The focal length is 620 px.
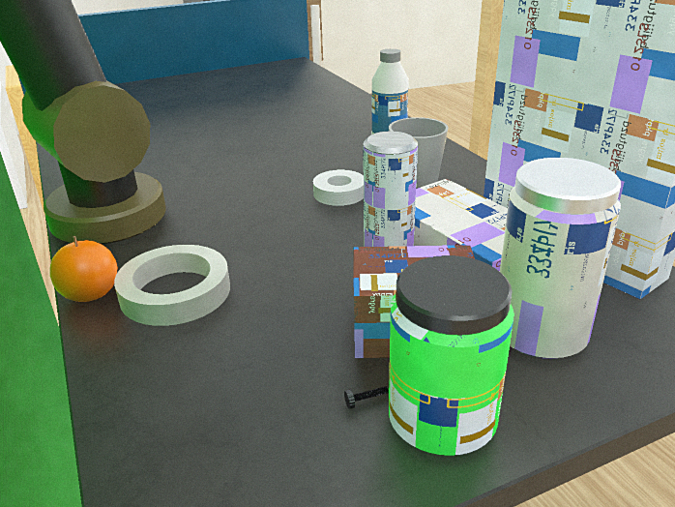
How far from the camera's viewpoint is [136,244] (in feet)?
2.352

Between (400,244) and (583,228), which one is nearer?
(583,228)

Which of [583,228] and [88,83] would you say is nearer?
[583,228]

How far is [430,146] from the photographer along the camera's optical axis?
75.1cm

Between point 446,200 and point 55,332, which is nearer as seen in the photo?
point 446,200

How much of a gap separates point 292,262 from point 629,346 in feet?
1.104

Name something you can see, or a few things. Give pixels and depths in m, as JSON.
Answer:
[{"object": "can", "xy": [390, 189], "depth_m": 0.606}, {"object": "bolt", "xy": [363, 396], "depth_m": 0.484}]

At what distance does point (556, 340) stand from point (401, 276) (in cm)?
17.3

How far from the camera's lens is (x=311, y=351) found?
21.46 inches

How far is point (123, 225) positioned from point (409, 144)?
34.4cm

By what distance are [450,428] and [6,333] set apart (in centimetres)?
63.5

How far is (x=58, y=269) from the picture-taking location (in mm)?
588

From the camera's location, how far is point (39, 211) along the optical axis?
2.620m

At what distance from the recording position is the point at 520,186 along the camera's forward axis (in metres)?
0.476

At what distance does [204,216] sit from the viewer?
772 mm

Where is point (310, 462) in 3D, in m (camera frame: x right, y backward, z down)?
(-0.019, -0.441, 0.149)

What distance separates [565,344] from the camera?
513 mm

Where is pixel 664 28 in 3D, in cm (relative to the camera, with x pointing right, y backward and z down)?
(25.9, -49.6, -17.8)
